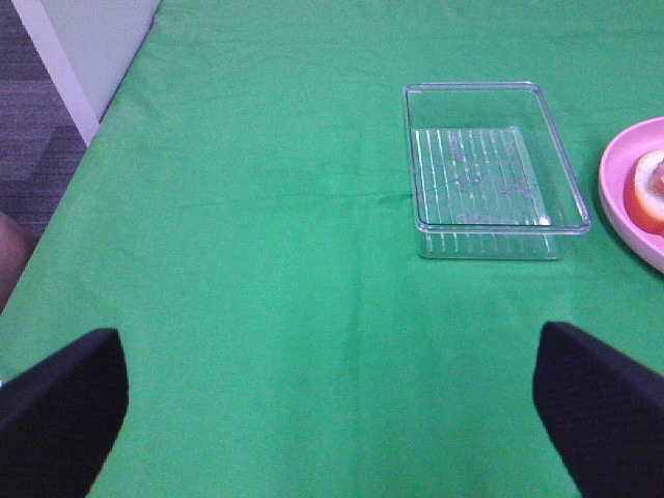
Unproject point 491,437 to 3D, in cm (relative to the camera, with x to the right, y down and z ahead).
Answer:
(10.8, 14.2, 34.6)

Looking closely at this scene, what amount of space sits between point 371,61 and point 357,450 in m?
0.455

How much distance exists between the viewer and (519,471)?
332 mm

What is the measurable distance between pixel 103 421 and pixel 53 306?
0.356 meters

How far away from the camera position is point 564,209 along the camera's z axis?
1.439ft

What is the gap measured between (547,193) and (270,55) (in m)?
0.370

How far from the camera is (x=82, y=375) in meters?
0.100

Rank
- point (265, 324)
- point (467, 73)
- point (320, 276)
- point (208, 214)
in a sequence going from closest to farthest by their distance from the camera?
point (265, 324), point (320, 276), point (208, 214), point (467, 73)

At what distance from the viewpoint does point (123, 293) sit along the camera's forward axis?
42.4 cm

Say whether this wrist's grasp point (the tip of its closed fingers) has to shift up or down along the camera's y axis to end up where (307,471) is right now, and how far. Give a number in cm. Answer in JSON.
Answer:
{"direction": "down", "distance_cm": 12.8}

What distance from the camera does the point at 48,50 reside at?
1.704ft

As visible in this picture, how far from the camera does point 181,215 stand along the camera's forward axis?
1.566 feet

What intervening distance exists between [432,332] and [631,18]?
1.827 ft

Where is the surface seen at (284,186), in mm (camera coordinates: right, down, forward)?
(-44, -39, 497)

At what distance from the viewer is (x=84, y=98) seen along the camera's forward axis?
556 millimetres

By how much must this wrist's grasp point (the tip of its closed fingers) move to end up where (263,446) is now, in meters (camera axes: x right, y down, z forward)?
(-0.045, 0.116, 0.225)

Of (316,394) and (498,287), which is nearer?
(316,394)

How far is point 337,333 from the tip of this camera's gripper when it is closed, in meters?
0.280

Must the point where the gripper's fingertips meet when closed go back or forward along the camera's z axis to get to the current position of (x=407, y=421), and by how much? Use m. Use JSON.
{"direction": "forward", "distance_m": 0.233}

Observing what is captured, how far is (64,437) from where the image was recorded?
0.095m

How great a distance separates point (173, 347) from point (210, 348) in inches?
1.10

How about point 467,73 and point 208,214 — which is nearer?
point 208,214

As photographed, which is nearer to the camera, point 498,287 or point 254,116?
point 498,287

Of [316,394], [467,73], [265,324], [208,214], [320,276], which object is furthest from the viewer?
[467,73]

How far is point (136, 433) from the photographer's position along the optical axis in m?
0.354

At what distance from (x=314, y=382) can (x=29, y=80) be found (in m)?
1.714

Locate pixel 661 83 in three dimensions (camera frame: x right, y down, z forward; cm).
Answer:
(37.6, -16.2, 58.7)
